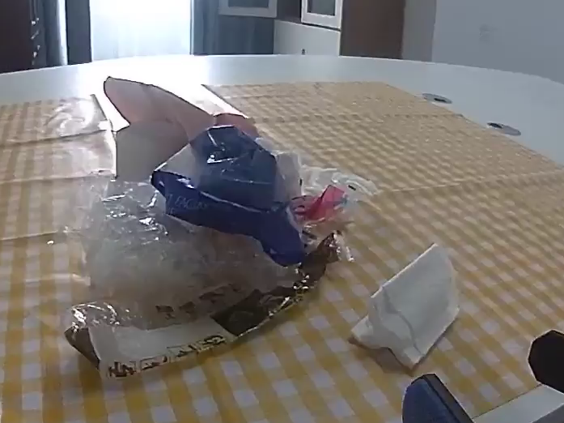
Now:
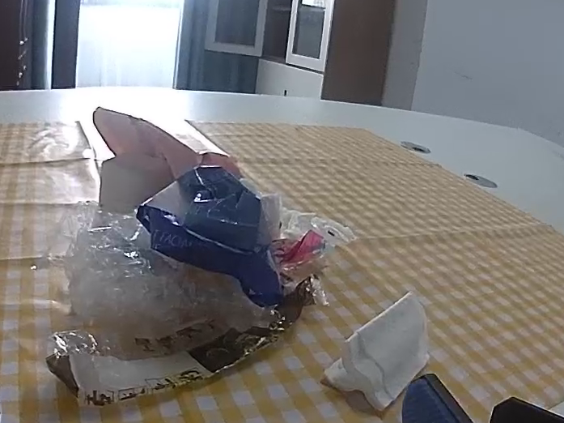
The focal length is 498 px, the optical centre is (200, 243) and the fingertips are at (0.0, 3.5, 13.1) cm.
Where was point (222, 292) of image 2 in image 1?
[243, 253]
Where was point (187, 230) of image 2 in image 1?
[202, 192]
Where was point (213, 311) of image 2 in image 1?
[234, 274]
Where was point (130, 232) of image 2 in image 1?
[146, 199]
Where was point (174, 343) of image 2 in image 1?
[196, 309]
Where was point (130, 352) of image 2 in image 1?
[152, 321]
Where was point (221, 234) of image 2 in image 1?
[237, 194]
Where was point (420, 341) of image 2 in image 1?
[448, 295]
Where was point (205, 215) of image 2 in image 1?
[219, 175]
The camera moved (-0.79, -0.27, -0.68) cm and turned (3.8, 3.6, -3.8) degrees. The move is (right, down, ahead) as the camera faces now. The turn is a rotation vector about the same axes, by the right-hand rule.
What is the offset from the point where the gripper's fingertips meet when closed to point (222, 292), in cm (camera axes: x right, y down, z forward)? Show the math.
Same point in image 1: (243, 253)
Lens distortion: small
Without the rotation = (243, 253) rotated by (-3.8, -3.6, 3.8) degrees = (210, 288)
Shift in x = 210 - 222 = -12 px
Pixels from centre = 210 - 200 = 10 px
Depth = (focal length × move right - pixels from centre × move ahead) / shift = (498 × (-0.79) - 10 × (-0.68)) / (-12) = (-393.42 - (-6.8)) / (-12) = -386.62 / (-12) = 32.2 cm
Right of the camera = (x - centre x) × depth / focal length = (222 - 200) × 32.2 / 498 = 1.4 cm
Down from the camera = (y - centre y) × depth / focal length = (292 - 243) × 32.2 / 498 = 3.2 cm
Offset = (right, down, depth) - fingertips = (1.4, 3.2, 32.2) - (0.0, 3.5, 13.1) = (1.4, -0.3, 19.1) cm
If I closed now, would that point be between the fingertips? no
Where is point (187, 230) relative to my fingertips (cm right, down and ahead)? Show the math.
Same point in image 1: (202, 192)
Lens distortion: small
Without the rotation = (202, 192) rotated by (-3.8, -3.6, 3.8) degrees = (173, 224)
Shift in x = 173 - 187 = -14 px
Pixels from centre = 173 - 200 = -27 px
Depth = (focal length × move right - pixels from centre × move ahead) / shift = (498 × (-0.79) - (-27) × (-0.68)) / (-14) = (-393.42 - 18.36) / (-14) = -411.78 / (-14) = 29.4 cm
Right of the camera = (x - centre x) × depth / focal length = (187 - 200) × 29.4 / 498 = -0.8 cm
Down from the camera = (y - centre y) × depth / focal length = (230 - 243) × 29.4 / 498 = -0.8 cm
Offset = (right, down, depth) - fingertips = (-0.8, -0.8, 29.4) - (0.0, 3.5, 13.1) = (-0.8, -4.3, 16.3) cm
If I closed now, would that point be between the fingertips? no
